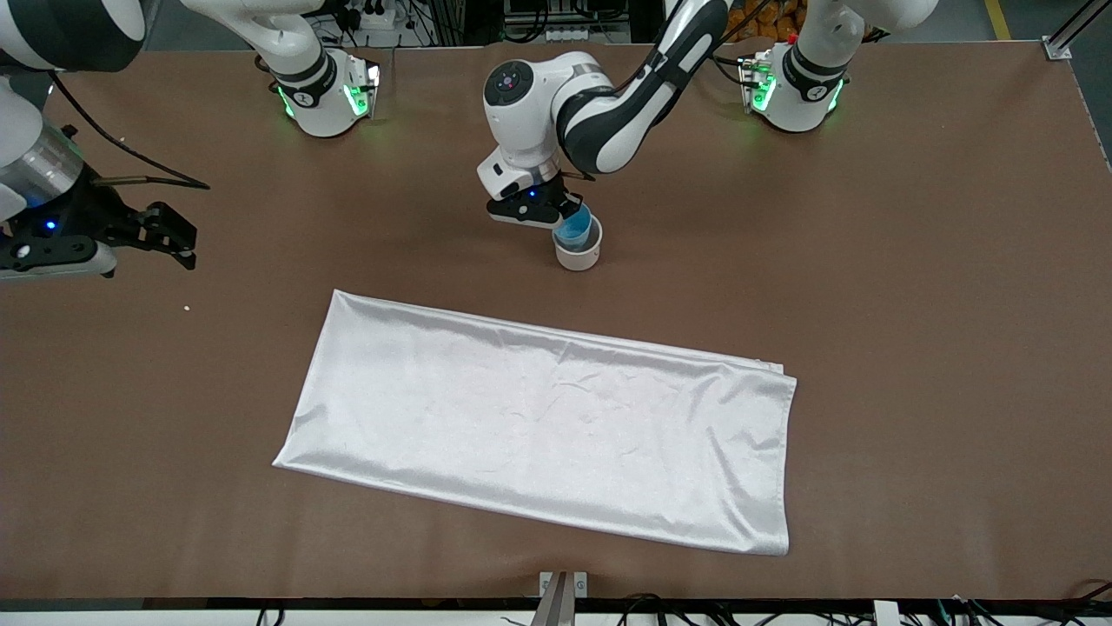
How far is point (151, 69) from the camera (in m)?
1.349
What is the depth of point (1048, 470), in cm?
100.0
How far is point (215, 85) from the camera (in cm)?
133.3
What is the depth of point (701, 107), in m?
1.281
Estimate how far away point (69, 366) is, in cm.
110.5
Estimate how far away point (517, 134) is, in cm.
76.0
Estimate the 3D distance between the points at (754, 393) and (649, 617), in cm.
42.4
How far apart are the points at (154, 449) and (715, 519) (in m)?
1.015
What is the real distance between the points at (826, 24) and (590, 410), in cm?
81.5
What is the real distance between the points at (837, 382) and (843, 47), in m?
0.616
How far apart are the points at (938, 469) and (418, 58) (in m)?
1.363
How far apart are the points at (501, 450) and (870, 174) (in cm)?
95.2
